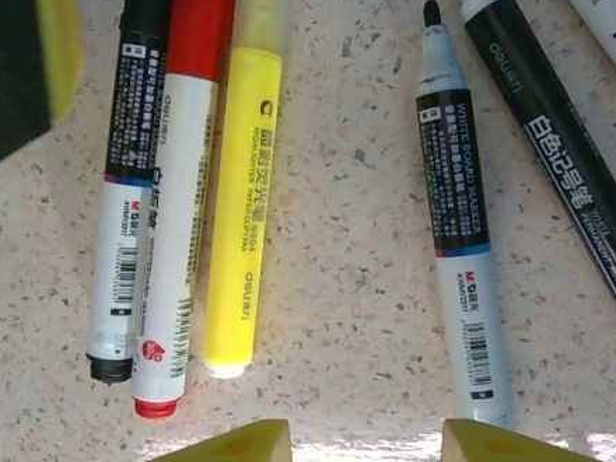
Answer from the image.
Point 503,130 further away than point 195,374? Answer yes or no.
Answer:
No.
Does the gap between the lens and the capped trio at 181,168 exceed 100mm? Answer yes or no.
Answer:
Yes.
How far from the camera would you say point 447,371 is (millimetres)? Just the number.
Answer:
165
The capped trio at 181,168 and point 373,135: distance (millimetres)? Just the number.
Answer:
57
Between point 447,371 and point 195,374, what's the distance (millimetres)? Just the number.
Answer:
83
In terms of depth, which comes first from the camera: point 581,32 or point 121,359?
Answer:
point 581,32
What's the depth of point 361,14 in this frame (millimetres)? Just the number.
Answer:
161
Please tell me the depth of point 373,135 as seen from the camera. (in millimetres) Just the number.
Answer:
164
